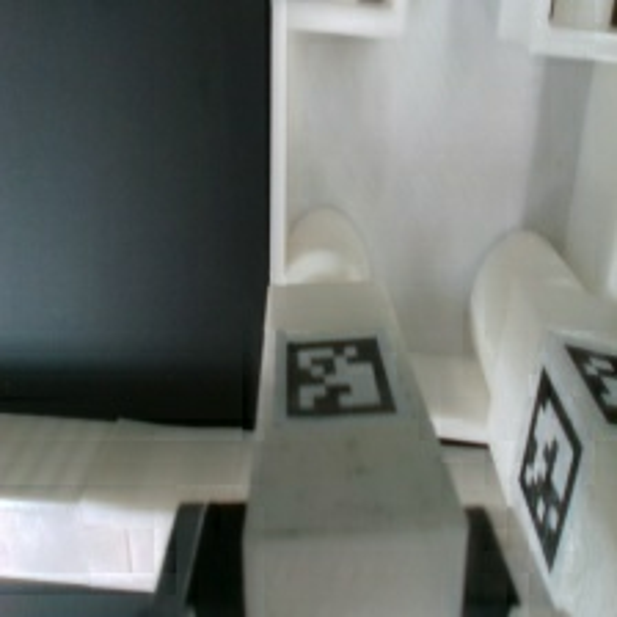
Query: the depth at the spot at pixel [453, 119]?
Result: 0.144m
Query: the depth at the spot at pixel [296, 106]?
Result: 0.146m
Query: the depth at the spot at pixel [532, 409]?
Result: 0.132m
Query: the depth at the spot at pixel [293, 117]?
Result: 0.147m
Query: the depth at the spot at pixel [45, 246]?
Result: 0.163m
Query: the depth at the spot at pixel [312, 122]?
Result: 0.146m
Query: How far does the camera sit from the spot at pixel [276, 141]?
Result: 0.146m
